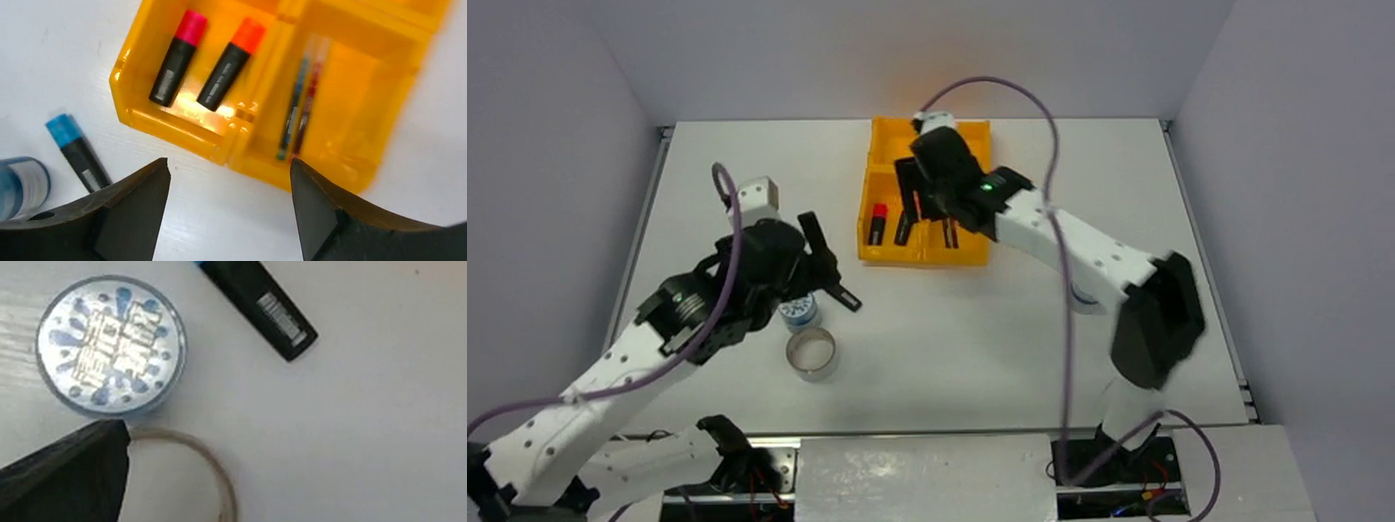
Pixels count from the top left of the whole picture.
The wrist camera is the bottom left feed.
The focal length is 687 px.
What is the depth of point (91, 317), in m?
0.294
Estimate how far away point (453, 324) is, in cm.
41.8
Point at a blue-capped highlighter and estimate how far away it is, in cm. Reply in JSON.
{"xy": [239, 274], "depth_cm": 36.7}
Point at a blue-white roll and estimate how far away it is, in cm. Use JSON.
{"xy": [112, 347], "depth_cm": 29.6}
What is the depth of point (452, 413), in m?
0.415
